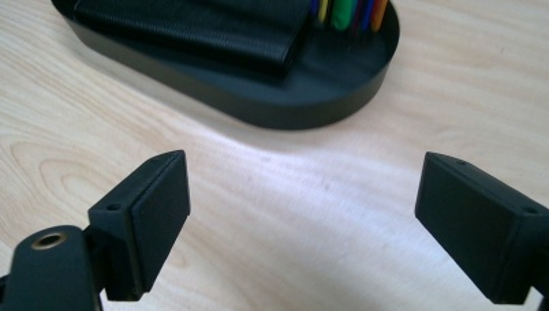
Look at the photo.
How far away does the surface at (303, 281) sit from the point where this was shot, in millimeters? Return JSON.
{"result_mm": 155}
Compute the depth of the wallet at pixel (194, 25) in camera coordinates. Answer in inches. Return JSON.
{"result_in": 9.0}
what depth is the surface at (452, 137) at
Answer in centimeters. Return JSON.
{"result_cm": 19.4}
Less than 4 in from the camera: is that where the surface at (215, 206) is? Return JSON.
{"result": false}
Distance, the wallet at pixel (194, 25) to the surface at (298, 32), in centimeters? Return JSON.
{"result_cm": 8.0}
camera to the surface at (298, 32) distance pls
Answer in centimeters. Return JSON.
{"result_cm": 21.9}
